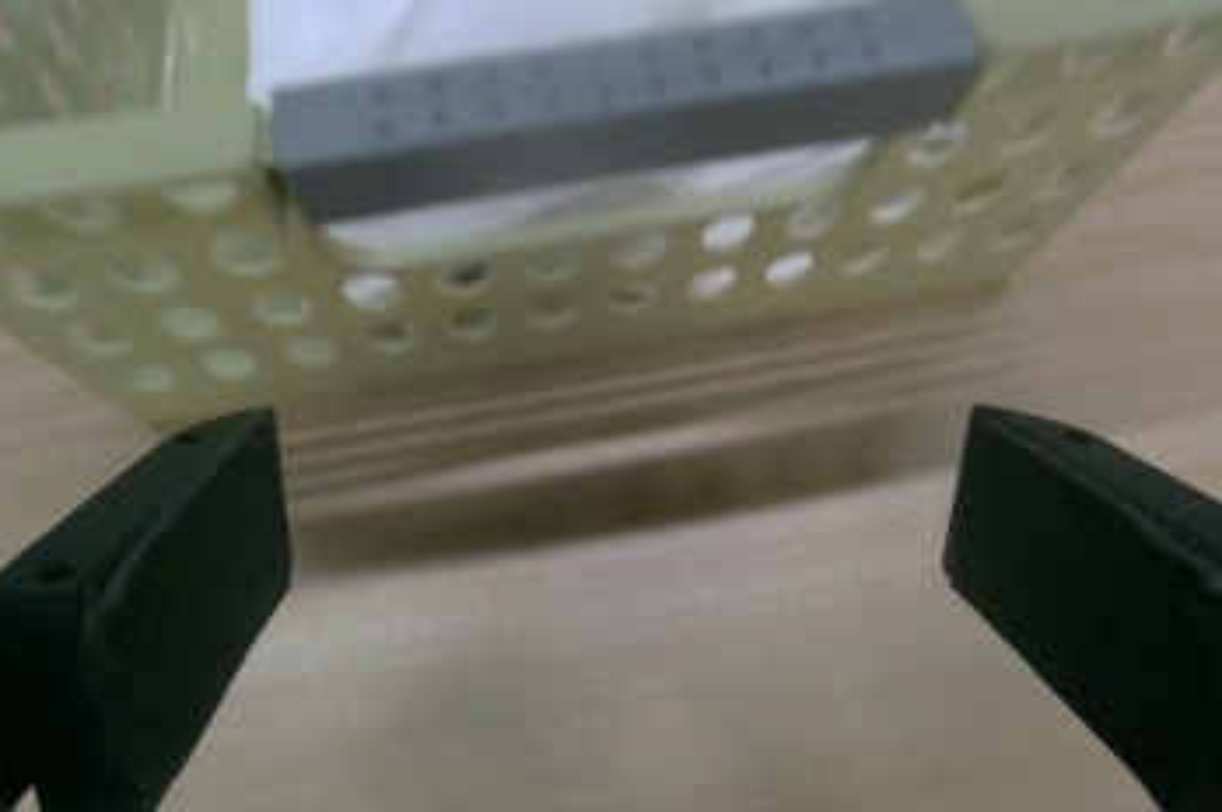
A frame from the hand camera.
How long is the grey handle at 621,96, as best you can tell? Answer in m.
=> About 0.079 m.
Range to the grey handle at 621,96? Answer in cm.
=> Roughly 8.2 cm.
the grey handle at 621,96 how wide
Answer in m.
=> It's about 0.014 m across.
